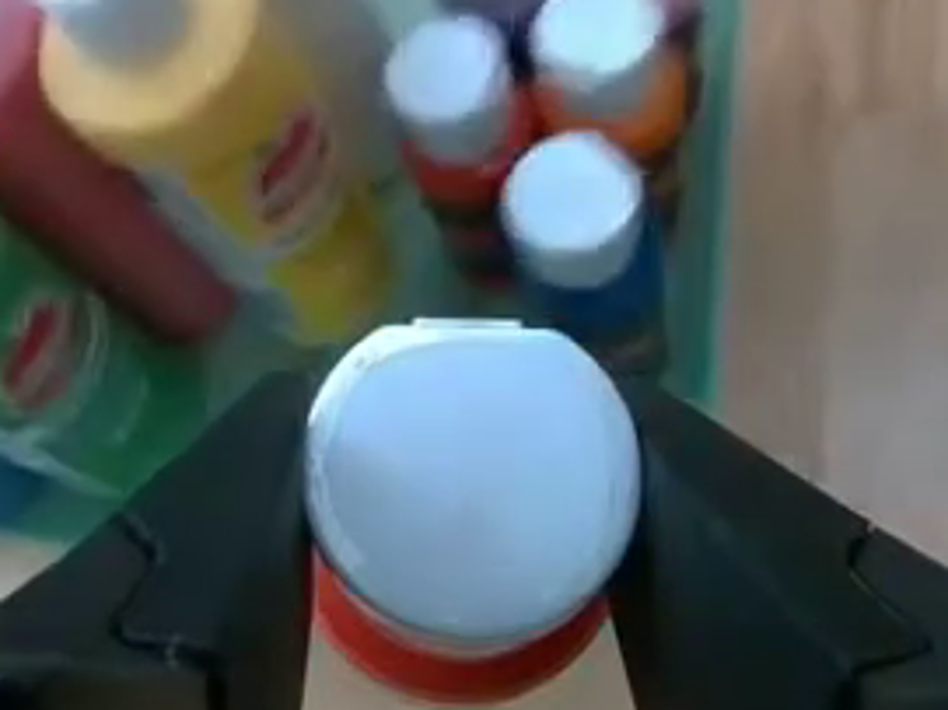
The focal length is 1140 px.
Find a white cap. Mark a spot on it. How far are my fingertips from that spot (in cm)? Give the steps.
Where the fingertips would meet: pixel (460, 455), depth ~ 11.0 cm
White cap: pixel (474, 473), depth ~ 9.1 cm
Forward = object depth - fingertip depth = 9.1 - 11.0 = -1.9 cm
Right of the fingertips ~ -0.1 cm
Down from the fingertips ~ -0.2 cm
Distance = sqrt(forward**2 + right**2 + down**2) = sqrt((-1.9)**2 + (-0.1)**2 + (-0.2)**2) = 1.9 cm
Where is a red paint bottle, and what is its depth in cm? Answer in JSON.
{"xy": [460, 631], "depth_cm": 8.9}
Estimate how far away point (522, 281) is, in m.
0.25
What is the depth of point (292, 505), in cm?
8.5
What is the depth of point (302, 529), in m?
0.09
